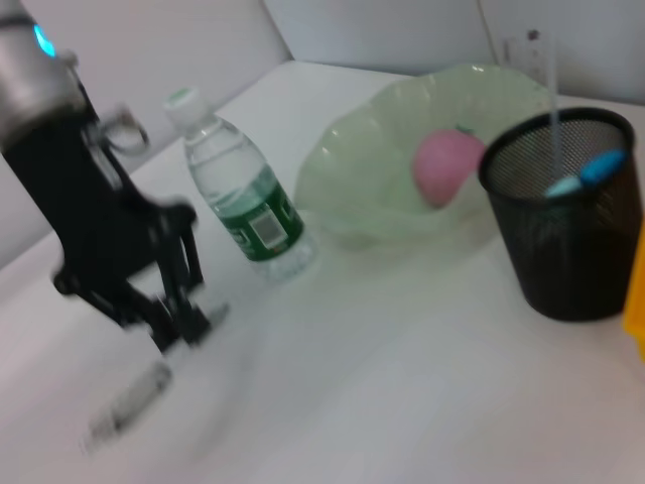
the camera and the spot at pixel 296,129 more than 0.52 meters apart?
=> Yes
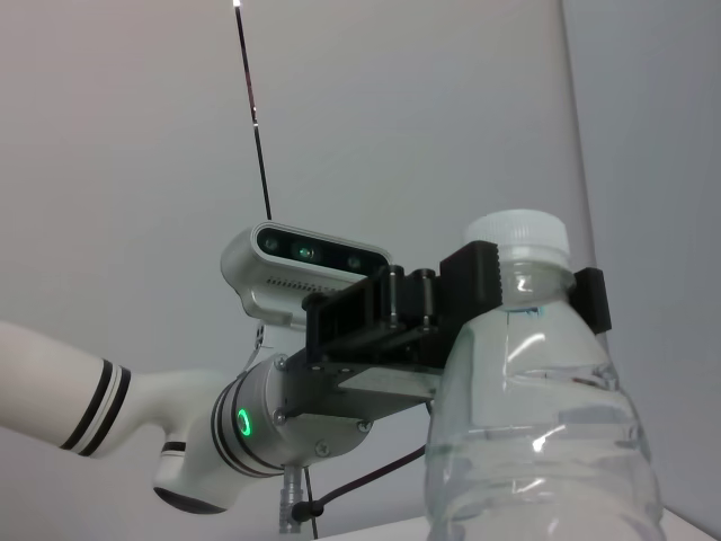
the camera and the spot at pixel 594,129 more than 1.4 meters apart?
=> No
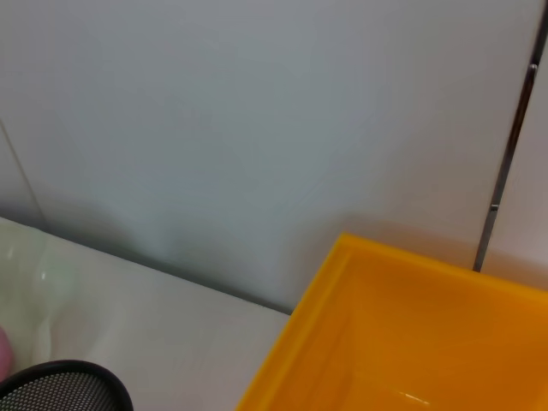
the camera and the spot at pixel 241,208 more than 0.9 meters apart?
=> No
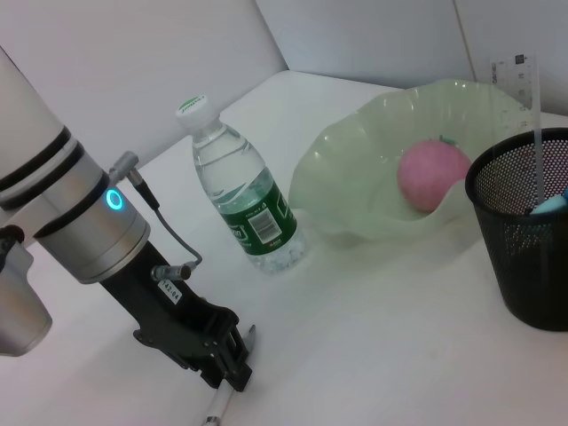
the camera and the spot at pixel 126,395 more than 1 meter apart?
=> No
